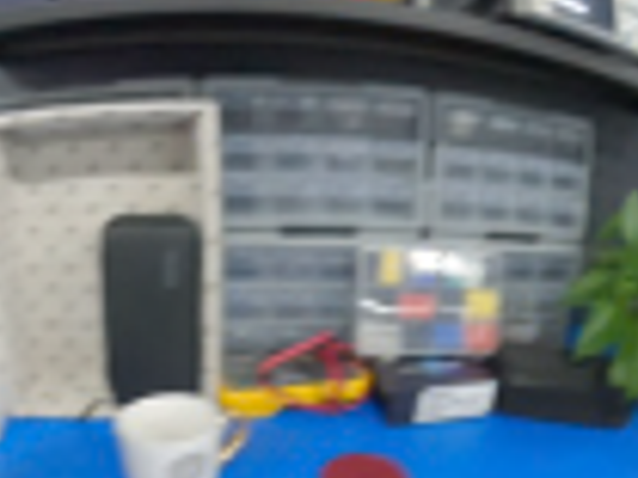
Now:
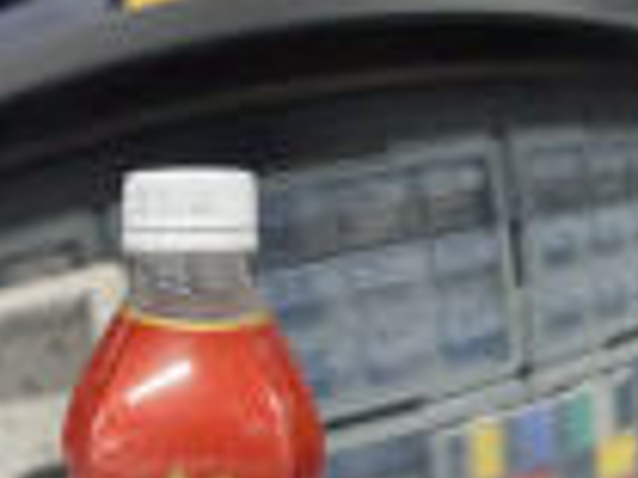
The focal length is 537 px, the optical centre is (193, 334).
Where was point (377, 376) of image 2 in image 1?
[331, 207]
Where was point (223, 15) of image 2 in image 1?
[297, 3]
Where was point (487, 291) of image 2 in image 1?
[406, 176]
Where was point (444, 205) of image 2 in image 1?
[388, 120]
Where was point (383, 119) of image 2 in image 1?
[368, 70]
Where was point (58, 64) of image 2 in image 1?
[221, 4]
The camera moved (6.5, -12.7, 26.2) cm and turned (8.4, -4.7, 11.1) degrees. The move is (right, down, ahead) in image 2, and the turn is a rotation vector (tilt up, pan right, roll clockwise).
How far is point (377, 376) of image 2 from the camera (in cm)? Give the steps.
Same point in image 1: (331, 207)
Lens distortion: too large to triangulate
Estimated depth ≈ 36.8 cm
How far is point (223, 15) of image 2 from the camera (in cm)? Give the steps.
Same point in image 1: (297, 3)
Lens distortion: too large to triangulate
Estimated depth ≈ 19.0 cm
